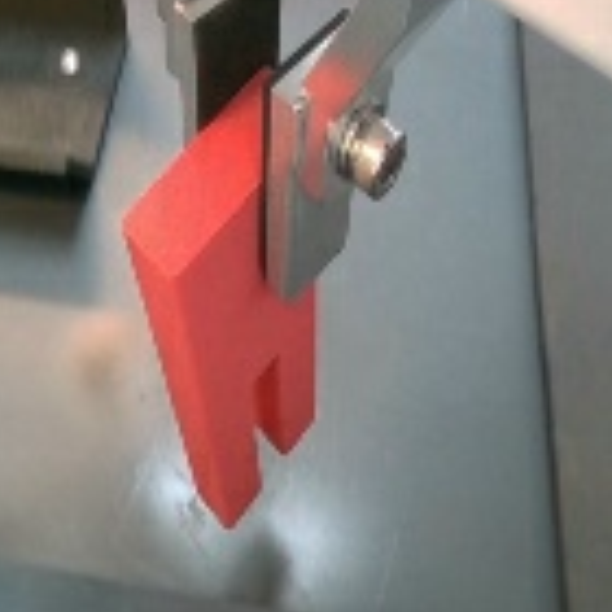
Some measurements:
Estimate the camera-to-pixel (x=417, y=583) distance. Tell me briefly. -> Pixel (x=417, y=583) lies at roughly 25.1 cm from the camera.
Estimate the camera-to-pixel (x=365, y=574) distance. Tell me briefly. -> Pixel (x=365, y=574) lies at roughly 25.1 cm from the camera.
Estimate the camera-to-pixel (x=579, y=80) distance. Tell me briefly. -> Pixel (x=579, y=80) lies at roughly 33.9 cm from the camera.
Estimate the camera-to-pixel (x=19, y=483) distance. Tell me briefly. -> Pixel (x=19, y=483) lies at roughly 25.2 cm from the camera.
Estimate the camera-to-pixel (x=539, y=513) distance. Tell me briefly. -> Pixel (x=539, y=513) lies at roughly 26.8 cm from the camera.
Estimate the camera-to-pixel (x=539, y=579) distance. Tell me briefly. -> Pixel (x=539, y=579) lies at roughly 25.7 cm from the camera.
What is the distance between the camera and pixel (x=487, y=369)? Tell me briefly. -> Pixel (x=487, y=369) sits 29.5 cm from the camera.
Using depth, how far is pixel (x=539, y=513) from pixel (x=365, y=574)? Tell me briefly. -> Measured in 3D, the distance from pixel (x=539, y=513) to pixel (x=365, y=574) is 7.1 cm.
